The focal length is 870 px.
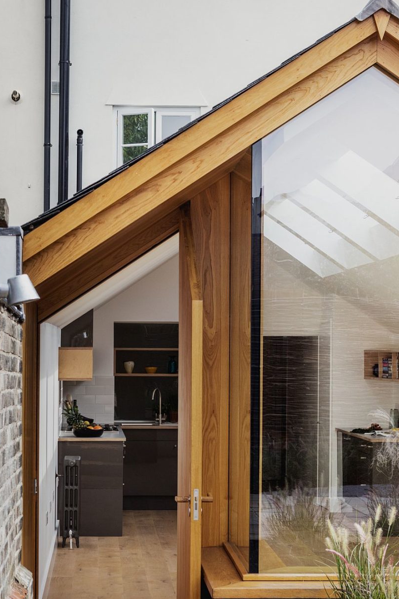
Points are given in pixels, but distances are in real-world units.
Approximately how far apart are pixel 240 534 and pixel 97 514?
15.1ft

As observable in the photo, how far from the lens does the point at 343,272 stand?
5016mm

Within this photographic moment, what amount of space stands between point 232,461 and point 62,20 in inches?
228

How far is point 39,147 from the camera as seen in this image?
9580 millimetres

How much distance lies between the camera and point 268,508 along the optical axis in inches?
188

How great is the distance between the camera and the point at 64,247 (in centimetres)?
432

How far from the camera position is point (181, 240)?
565 centimetres

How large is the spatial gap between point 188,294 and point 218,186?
950 mm

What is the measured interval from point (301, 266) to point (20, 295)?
2.17m

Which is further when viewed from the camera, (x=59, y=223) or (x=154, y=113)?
(x=154, y=113)

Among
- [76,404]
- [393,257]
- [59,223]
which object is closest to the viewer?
[59,223]

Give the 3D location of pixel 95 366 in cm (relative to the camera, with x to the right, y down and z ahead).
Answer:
(-144, 93, 1192)

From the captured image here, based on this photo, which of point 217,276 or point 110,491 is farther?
point 110,491

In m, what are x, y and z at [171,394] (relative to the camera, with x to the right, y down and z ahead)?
(-0.40, 1.38, 12.54)

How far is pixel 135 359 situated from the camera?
12.7 m

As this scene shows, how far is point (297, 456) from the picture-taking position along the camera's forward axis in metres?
4.84

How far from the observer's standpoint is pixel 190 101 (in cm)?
978

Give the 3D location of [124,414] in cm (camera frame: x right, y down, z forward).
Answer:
(-110, 168, 1259)

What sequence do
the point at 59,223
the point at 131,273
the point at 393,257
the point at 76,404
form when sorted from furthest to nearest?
the point at 76,404
the point at 131,273
the point at 393,257
the point at 59,223

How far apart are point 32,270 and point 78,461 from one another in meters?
5.70

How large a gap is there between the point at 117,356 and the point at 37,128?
410 cm

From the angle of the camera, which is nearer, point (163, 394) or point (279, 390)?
point (279, 390)

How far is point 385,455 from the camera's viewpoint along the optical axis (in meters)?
4.99
